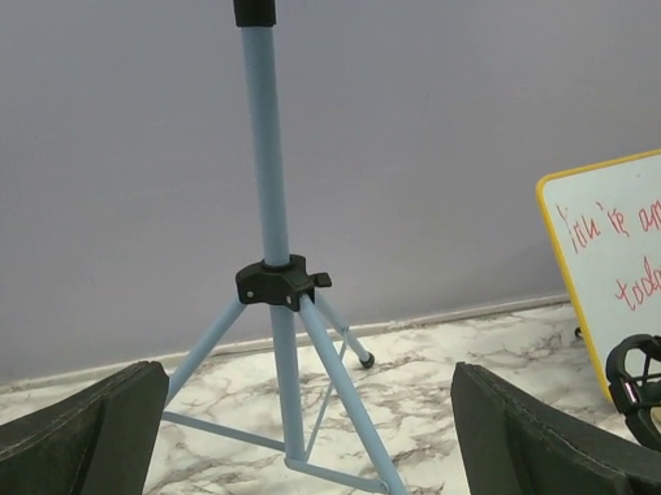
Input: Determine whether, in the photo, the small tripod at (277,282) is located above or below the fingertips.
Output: Above.
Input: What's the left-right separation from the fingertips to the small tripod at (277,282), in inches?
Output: Left 1.2 in.
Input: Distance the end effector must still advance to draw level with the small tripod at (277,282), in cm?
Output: Approximately 17.7 cm.
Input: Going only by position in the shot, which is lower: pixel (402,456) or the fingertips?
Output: Pixel (402,456).
